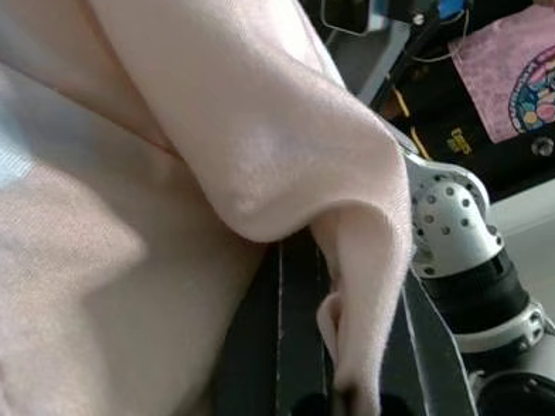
i need the depth for pixel 317,176
(in metres) No need to be exact. Tell me briefly.
Close to 0.08m.
What's the straight distance from pixel 152,43 over to pixel 67,368? (in metres) No need to be exact. Tell me briefly.
Estimated: 0.05m.
How far is pixel 398,211 from me, looking through this camera? (in metres) No need to be exact. Answer in a sentence.
The camera is 0.08m from pixel 398,211.
need distance pixel 317,176 to pixel 387,303
(in metres) No need to be exact. Tell me briefly.
approx 0.02m
How far does the camera sit from pixel 385,167? (in metres) No need to be exact. Tell me briefly.
Looks like 0.08m.
Find the depth of pixel 152,43. (in metres) No need to be exact. Answer in a sentence.
It's 0.08m away.
Seen from the camera, which is farther off, pixel 490,296 or pixel 67,368? Answer in a sentence.
Pixel 490,296 is the farther one.
